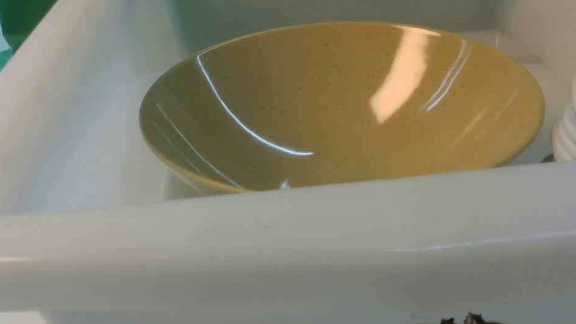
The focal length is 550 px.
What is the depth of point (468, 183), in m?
0.131
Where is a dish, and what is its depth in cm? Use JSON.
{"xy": [321, 104], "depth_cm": 39.1}
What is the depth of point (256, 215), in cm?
13.0
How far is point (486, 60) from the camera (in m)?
0.332
